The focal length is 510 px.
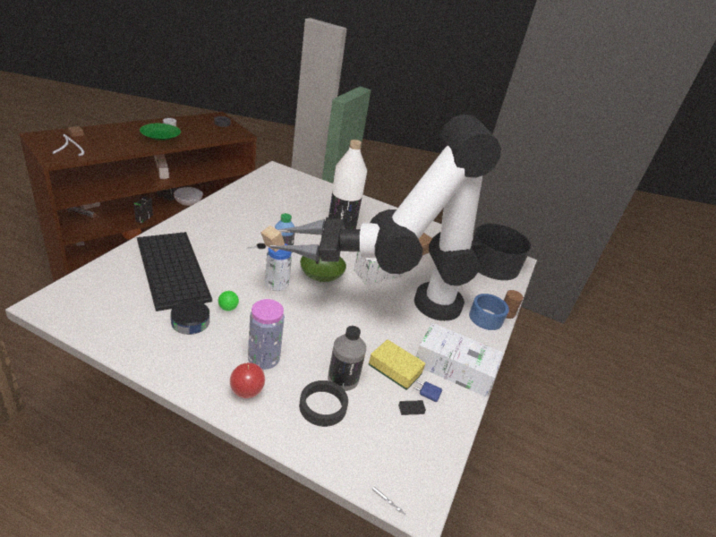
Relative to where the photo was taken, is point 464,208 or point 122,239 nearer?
point 464,208

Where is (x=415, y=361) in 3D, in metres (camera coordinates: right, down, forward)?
(0.128, 0.206, 1.142)

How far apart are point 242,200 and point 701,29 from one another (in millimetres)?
1816

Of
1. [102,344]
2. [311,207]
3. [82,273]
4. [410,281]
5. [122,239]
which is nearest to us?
[102,344]

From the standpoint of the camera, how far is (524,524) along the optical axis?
1.798m

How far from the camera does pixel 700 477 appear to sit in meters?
2.088

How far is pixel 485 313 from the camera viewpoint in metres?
1.304

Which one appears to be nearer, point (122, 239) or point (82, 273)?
point (82, 273)

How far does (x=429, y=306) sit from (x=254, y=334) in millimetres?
478

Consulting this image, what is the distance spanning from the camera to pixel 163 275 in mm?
1269

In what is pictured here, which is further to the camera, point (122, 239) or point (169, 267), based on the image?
point (122, 239)

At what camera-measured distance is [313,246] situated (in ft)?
3.647

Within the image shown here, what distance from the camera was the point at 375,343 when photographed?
1221 millimetres

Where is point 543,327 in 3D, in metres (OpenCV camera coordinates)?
(0.984, 0.311, 2.720)

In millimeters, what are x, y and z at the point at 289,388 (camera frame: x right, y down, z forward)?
(-143, 251, 1069)

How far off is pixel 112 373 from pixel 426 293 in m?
0.763

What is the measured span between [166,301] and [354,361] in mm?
484

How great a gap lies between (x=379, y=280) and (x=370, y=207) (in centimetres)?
41.8

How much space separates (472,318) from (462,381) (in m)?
0.243

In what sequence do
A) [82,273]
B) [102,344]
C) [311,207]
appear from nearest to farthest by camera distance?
[102,344]
[82,273]
[311,207]

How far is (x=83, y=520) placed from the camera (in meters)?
1.576

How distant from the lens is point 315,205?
5.594ft

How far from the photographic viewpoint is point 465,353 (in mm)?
1145
